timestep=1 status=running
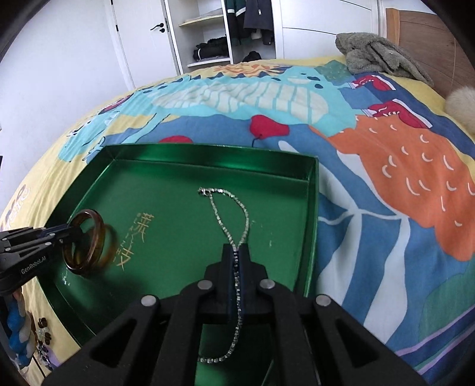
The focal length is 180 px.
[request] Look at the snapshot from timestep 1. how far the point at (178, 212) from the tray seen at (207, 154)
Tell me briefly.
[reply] About 68 mm apart.
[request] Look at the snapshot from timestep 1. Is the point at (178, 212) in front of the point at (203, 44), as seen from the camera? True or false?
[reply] True
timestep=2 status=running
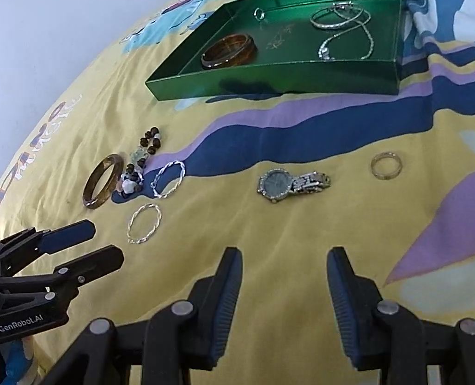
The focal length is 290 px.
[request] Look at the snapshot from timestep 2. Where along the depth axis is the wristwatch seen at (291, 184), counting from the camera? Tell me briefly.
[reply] I'd estimate 191 mm.
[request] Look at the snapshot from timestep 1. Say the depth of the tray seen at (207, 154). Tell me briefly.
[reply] Maybe 187 mm.
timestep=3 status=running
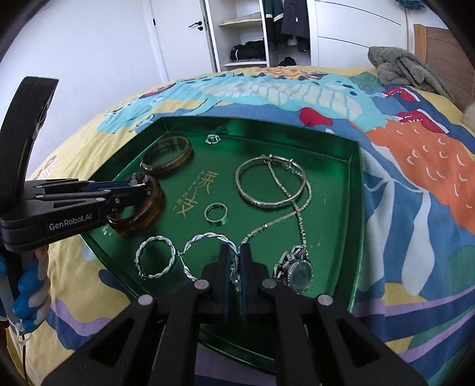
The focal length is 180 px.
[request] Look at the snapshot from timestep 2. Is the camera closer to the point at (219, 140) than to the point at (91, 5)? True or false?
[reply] True
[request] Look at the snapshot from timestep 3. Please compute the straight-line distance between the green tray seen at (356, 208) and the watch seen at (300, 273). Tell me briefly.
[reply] 74 mm
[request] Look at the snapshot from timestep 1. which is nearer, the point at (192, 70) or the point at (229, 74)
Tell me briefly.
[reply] The closer one is the point at (229, 74).
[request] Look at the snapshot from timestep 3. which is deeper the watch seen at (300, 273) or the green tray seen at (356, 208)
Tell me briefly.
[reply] The green tray lies farther out.
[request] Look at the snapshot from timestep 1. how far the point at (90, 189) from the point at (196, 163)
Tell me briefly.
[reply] Around 179 mm.
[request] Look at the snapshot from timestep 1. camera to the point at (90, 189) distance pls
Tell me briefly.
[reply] I'd say 214 mm.
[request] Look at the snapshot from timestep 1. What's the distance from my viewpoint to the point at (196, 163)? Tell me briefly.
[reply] Its depth is about 202 mm.
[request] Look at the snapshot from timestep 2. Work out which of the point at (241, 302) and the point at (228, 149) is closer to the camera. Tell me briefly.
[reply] the point at (241, 302)
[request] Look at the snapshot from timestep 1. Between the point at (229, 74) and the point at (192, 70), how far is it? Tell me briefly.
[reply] Around 982 mm.
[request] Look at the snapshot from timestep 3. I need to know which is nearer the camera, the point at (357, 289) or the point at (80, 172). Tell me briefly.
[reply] Looks like the point at (357, 289).
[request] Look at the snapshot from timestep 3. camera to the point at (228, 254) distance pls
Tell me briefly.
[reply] Roughly 106 mm.
